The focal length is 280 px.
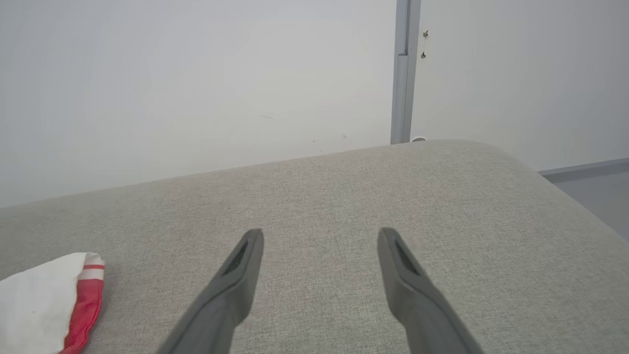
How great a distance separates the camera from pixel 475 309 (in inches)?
8.06

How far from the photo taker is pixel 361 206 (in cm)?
31.5

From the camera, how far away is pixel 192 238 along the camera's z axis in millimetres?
294

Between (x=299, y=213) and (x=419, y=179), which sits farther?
(x=419, y=179)

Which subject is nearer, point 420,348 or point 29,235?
point 420,348

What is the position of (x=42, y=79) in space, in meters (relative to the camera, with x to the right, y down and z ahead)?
(-0.467, -0.168, 0.475)

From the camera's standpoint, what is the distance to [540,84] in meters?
0.710

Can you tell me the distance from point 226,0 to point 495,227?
1.670 ft

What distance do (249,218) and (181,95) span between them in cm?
34.0

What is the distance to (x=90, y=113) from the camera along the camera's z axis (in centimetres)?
51.5

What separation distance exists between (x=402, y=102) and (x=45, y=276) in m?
0.664

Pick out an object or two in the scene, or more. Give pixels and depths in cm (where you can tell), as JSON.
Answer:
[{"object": "garment", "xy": [18, 320]}, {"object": "pale wall", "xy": [177, 68], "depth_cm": 50.7}, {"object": "grey vertical post", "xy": [406, 63], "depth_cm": 61.9}]

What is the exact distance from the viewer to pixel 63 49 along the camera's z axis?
461 millimetres

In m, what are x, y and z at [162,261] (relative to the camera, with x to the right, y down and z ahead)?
(-0.146, 0.082, 0.271)

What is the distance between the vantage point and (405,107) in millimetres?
670

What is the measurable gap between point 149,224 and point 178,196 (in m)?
0.059

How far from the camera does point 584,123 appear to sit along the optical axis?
0.797 metres

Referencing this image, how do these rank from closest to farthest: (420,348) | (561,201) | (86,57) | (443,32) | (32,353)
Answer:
1. (420,348)
2. (32,353)
3. (561,201)
4. (86,57)
5. (443,32)
